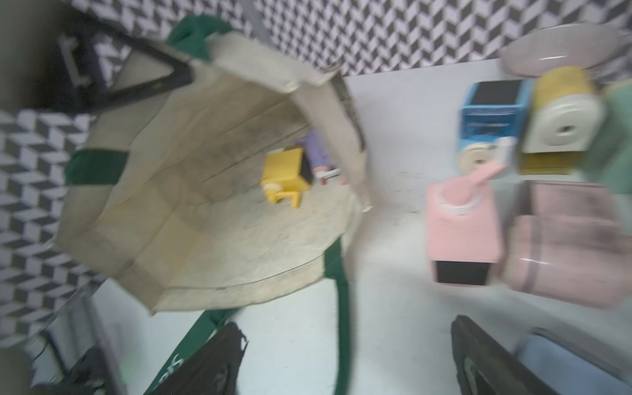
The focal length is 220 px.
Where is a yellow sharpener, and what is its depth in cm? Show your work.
Pixel: (286, 177)
Endpoints: (283, 198), (293, 146)
Apparent span = √((293 - 283)² + (198 - 146)²) = 53 px
Actual span ≈ 7.8 cm
Distance from the camera = focal length × actual span / apparent span = 220 × 7.8 / 53 = 32.4 cm
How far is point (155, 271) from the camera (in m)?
0.319
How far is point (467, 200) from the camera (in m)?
0.183
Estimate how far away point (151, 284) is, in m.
0.311
